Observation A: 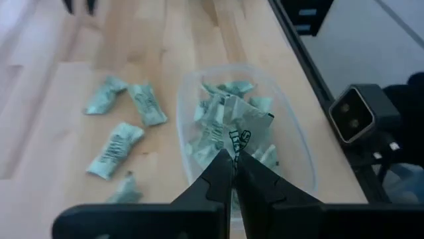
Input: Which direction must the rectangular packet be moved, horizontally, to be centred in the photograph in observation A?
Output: right
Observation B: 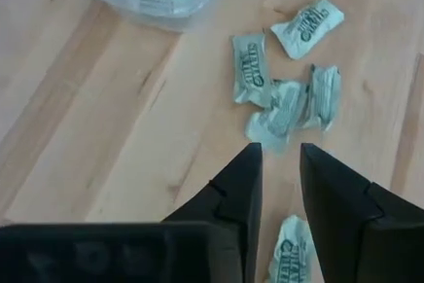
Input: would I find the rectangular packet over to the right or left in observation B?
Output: right
